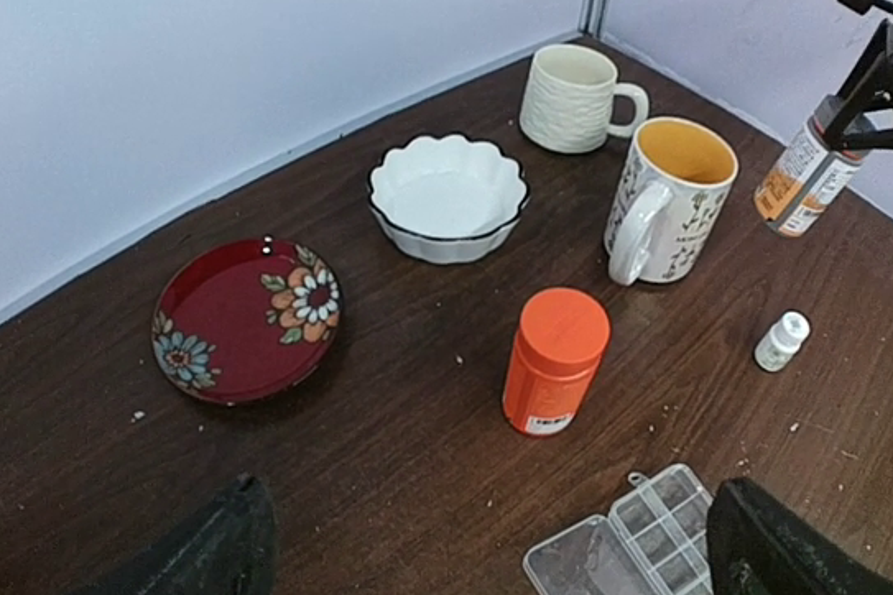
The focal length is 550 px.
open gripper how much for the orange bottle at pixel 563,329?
5cm
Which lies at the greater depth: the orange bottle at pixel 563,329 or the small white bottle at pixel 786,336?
The small white bottle
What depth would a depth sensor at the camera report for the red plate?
40cm
